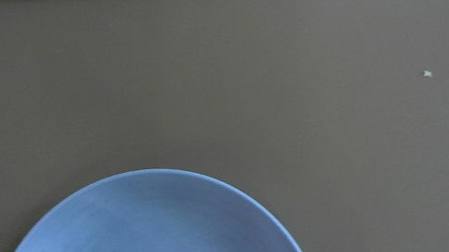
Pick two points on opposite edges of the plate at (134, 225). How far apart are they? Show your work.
Actual span ≈ 17.9 cm
Opposite edges: (21, 241), (295, 241)
Span in the image = 295 - 21 = 274 px
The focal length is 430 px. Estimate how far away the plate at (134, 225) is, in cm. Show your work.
Depth = focal length × actual span / span in the image = 430 × 17.9 / 274 = 28.1 cm
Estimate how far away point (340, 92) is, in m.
0.318
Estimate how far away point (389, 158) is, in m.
0.308
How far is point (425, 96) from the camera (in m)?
0.313
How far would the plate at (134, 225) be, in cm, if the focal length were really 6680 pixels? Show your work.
Depth = focal length × actual span / span in the image = 6680 × 17.9 / 274 = 436.4 cm
